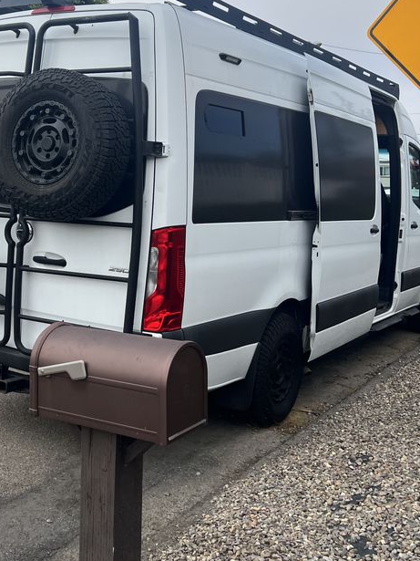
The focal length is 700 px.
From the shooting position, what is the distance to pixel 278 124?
16.0 ft

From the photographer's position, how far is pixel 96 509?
2337mm

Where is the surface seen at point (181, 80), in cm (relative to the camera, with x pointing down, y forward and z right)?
(-113, 390, -16)

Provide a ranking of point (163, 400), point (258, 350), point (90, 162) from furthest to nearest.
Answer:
point (258, 350) → point (90, 162) → point (163, 400)

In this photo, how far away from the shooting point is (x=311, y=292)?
5.35 m

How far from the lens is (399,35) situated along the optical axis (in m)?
4.70

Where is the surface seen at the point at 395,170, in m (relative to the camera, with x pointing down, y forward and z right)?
(-1.11, 7.11, 1.85)

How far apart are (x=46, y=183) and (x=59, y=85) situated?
54cm

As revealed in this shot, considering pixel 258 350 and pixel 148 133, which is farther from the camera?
pixel 258 350

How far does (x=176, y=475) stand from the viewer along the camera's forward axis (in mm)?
4314

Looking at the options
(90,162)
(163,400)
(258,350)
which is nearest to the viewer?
(163,400)

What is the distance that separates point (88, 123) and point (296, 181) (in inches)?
79.7

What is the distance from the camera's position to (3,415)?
5132 mm

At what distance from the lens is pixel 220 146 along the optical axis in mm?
4252

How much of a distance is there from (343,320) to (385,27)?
7.98 ft

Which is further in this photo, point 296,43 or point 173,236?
point 296,43

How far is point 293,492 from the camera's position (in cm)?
388

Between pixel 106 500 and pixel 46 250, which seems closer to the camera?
pixel 106 500

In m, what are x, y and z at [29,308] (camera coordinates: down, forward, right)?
(0.17, 4.23, -1.10)

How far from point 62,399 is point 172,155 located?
6.11 ft

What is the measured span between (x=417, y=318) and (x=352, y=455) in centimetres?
461

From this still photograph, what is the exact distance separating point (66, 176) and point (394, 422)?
9.69 ft

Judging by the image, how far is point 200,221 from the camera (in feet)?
13.3
